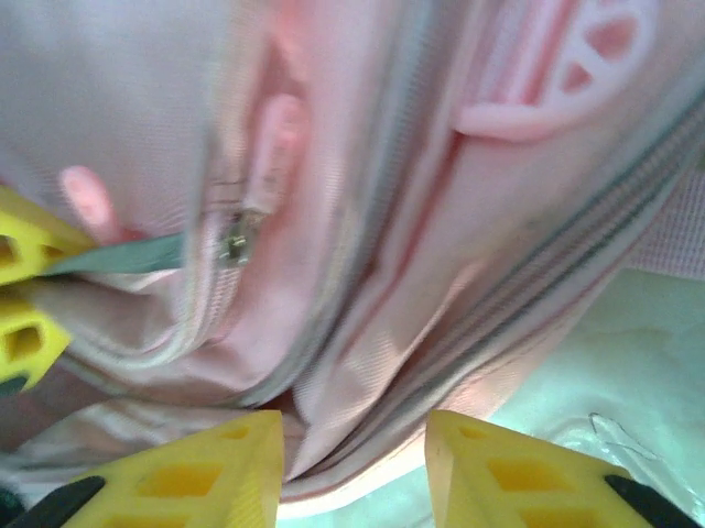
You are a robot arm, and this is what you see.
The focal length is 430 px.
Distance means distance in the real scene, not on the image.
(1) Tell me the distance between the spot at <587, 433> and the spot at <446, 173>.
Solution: About 8.0 cm apart.
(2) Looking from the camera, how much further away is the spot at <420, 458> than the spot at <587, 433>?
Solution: Approximately 2.7 cm.
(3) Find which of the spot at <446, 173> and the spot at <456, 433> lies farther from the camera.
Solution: The spot at <446, 173> is more distant.
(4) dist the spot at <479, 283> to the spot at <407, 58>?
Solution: Around 5.9 cm.
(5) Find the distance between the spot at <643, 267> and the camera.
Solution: Looks like 10.8 cm.
